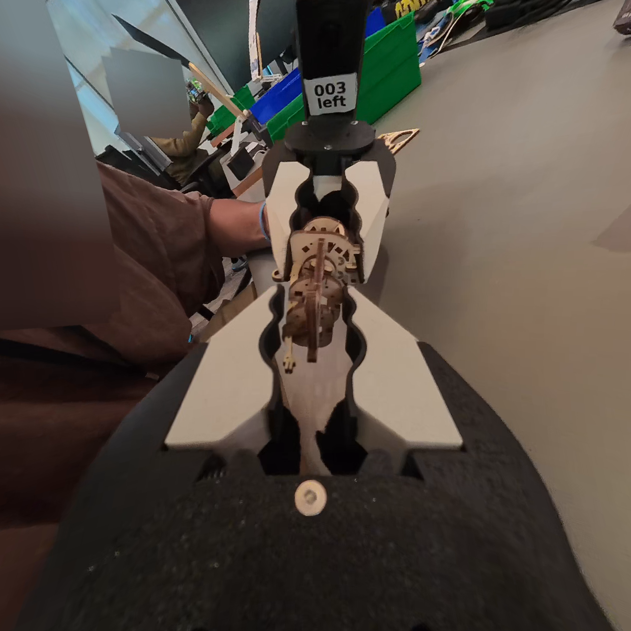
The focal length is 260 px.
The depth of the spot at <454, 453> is six centimetres.
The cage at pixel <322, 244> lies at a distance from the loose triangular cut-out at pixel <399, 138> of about thirty-nine centimetres.
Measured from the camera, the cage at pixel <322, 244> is fourteen centimetres away.
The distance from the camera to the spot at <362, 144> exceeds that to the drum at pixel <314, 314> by eight centimetres.
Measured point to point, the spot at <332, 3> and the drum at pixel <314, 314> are eighteen centimetres apart.
